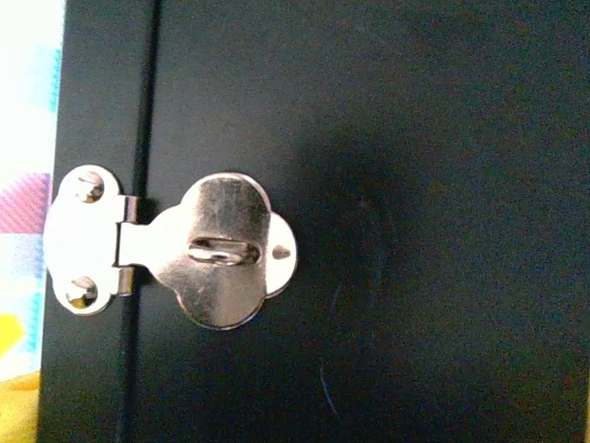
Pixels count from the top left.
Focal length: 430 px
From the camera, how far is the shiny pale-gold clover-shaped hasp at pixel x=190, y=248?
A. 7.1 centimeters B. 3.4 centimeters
A. 7.1 centimeters
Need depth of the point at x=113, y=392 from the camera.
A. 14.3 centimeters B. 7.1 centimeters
B. 7.1 centimeters
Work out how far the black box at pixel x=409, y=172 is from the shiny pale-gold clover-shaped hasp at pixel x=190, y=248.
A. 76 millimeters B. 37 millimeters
B. 37 millimeters
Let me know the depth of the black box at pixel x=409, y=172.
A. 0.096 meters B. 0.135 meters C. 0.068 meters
C. 0.068 meters
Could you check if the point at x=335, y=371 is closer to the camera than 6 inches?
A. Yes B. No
A. Yes
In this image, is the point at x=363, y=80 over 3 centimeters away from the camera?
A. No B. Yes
B. Yes
